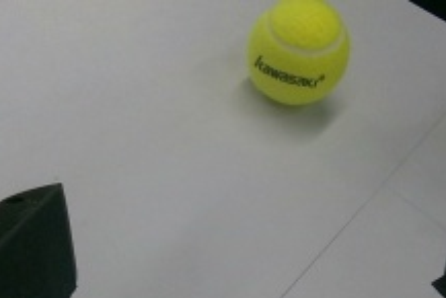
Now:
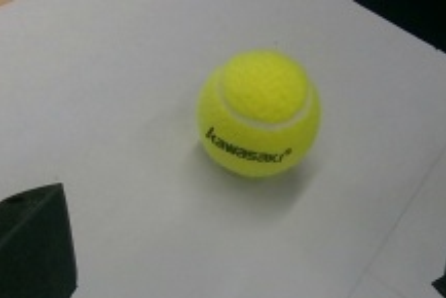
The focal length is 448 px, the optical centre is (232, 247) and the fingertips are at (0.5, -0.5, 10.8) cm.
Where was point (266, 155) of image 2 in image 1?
[303, 79]
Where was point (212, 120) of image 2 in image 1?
[261, 49]
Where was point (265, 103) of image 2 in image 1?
[306, 33]
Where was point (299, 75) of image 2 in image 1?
[333, 14]
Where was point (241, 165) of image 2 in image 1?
[282, 91]
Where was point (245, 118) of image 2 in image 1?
[289, 45]
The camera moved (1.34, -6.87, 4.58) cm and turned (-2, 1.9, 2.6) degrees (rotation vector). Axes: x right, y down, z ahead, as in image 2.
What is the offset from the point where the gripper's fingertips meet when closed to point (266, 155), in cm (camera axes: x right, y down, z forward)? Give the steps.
Same point in image 1: (303, 79)
Lens distortion: small
With the camera's turn undone = (303, 79) rotated by (2, -1.9, -2.6) degrees = (281, 59)
Parallax in y = 59 - 155 = -96 px
Pixels from centre = 59 - 247 = -188 px
Depth = (focal length * move down - pixels from centre * move ahead) / parallax = (448 * (-6.87) - (-188) * 4.58) / (-96) = (-3077.76 - (-861.04)) / (-96) = -2216.72 / (-96) = 23.1 cm
Right of the camera = (x - centre x) * depth / focal length = (266 - 232) * 23.1 / 448 = 1.8 cm
Down from the camera = (y - centre y) * depth / focal length = (155 - 247) * 23.1 / 448 = -4.7 cm
From the fingertips = (right, down, depth) - fingertips = (1.8, -4.7, 23.1) - (0.5, -0.5, 10.8) = (1.3, -4.2, 12.3) cm
Between the fingers? no
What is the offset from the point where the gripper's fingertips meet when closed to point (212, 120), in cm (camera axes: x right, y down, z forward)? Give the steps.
Same point in image 1: (261, 49)
Lens distortion: small
With the camera's turn undone = (261, 49) rotated by (2, -1.9, -2.6) degrees = (237, 29)
Parallax in y = 29 - 120 = -91 px
Pixels from centre = 29 - 247 = -218 px
Depth = (focal length * move down - pixels from centre * move ahead) / parallax = (448 * (-6.87) - (-218) * 4.58) / (-91) = (-3077.76 - (-998.44)) / (-91) = -2079.32 / (-91) = 22.8 cm
Right of the camera = (x - centre x) * depth / focal length = (212 - 232) * 22.8 / 448 = -1.0 cm
Down from the camera = (y - centre y) * depth / focal length = (120 - 247) * 22.8 / 448 = -6.5 cm
From the fingertips = (right, down, depth) - fingertips = (-1.0, -6.5, 22.8) - (0.5, -0.5, 10.8) = (-1.5, -6.0, 12.0) cm
Between the fingers? no
